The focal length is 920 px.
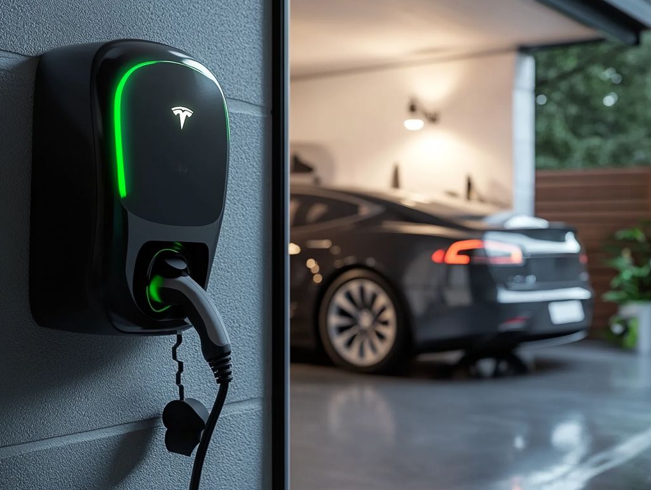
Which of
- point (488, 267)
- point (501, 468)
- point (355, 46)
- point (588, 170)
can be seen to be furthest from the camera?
point (588, 170)

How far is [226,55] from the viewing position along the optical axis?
186cm

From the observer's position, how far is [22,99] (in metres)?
1.50

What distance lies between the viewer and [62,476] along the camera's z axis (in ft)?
5.10

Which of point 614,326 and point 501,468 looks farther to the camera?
point 614,326

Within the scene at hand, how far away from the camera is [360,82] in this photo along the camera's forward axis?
8.23 m

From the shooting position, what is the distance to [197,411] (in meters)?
1.70

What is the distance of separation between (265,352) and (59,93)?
741mm

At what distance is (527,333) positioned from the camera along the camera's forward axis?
5684mm

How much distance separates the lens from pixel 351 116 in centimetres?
828

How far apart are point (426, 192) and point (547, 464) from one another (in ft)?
14.8

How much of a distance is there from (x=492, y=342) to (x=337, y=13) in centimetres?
248

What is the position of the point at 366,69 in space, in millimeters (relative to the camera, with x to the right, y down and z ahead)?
(365, -1553, 8178)

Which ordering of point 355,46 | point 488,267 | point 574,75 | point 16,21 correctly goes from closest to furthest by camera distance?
point 16,21 → point 488,267 → point 355,46 → point 574,75

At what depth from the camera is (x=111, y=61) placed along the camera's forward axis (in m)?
1.43

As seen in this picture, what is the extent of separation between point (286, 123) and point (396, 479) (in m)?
1.79

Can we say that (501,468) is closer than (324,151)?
Yes

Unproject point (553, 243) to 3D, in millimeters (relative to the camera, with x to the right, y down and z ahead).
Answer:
(1434, -8, 5847)

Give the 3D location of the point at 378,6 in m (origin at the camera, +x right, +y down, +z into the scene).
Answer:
(0.35, -1.60, 6.18)

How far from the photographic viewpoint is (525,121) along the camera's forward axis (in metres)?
7.51

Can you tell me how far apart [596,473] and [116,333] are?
98.7 inches

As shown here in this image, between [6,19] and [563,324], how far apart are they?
4.93 meters
